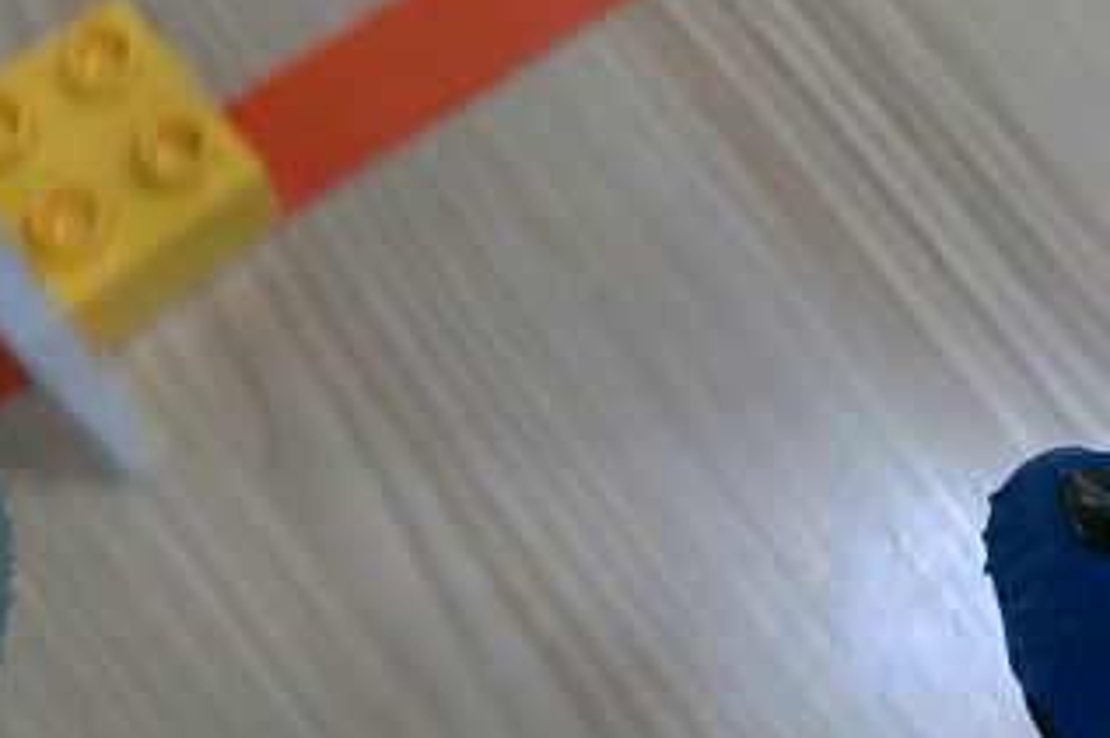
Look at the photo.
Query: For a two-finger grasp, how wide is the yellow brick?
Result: Roughly 3.1 cm.
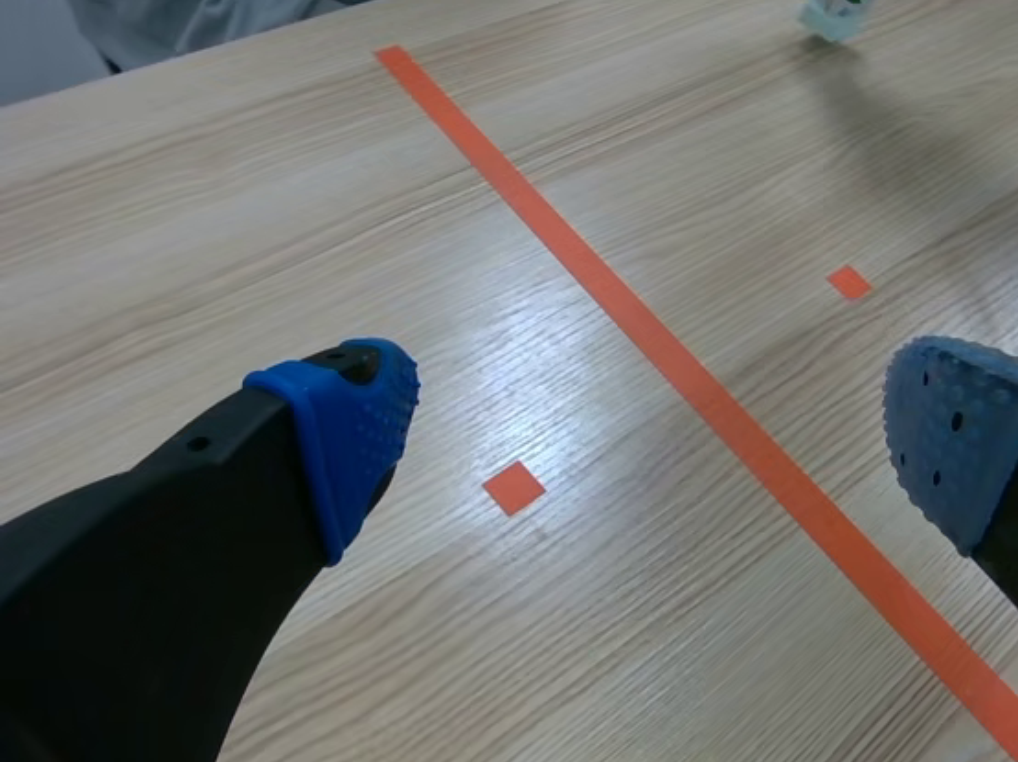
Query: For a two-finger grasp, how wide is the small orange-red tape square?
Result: Roughly 2.0 cm.
